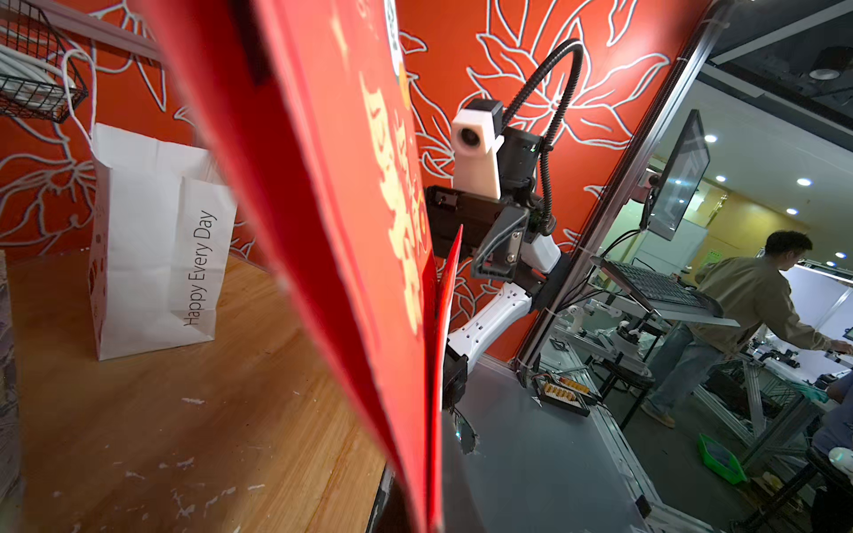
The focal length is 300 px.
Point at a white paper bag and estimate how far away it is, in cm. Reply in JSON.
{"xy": [164, 204], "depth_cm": 41.3}
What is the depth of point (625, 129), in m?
0.686
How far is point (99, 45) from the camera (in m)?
0.539
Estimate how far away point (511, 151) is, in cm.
29.9
